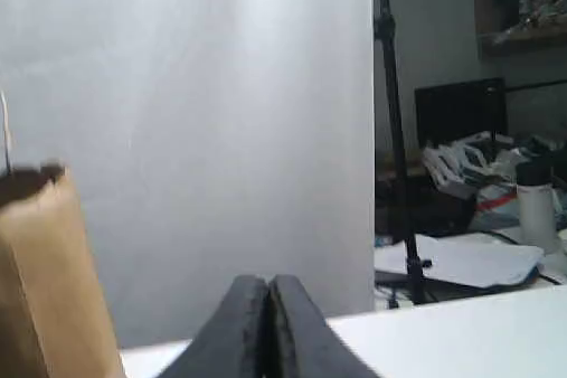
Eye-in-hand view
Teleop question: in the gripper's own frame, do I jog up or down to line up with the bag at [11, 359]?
Go down.

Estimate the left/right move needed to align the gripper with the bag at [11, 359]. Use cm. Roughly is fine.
Just about 15 centimeters to the left.

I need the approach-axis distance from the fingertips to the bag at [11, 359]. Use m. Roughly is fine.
About 0.19 meters.

